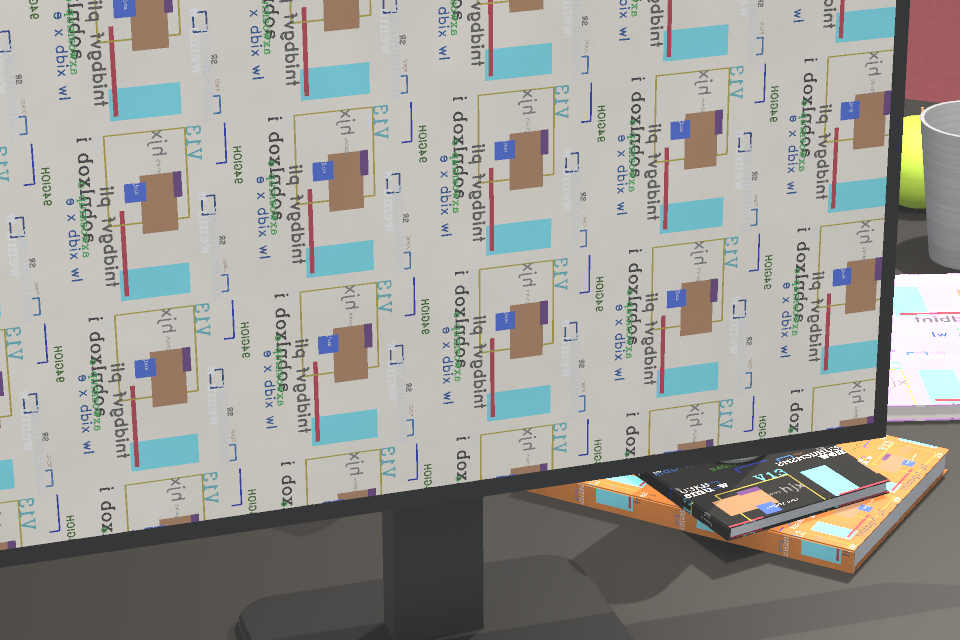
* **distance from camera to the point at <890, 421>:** 2.04 meters
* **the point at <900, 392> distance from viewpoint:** 2.05 meters
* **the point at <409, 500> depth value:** 1.70 meters
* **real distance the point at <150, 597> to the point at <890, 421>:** 0.55 meters
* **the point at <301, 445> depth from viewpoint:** 1.67 meters
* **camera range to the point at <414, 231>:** 1.63 meters
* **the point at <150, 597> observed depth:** 1.82 meters
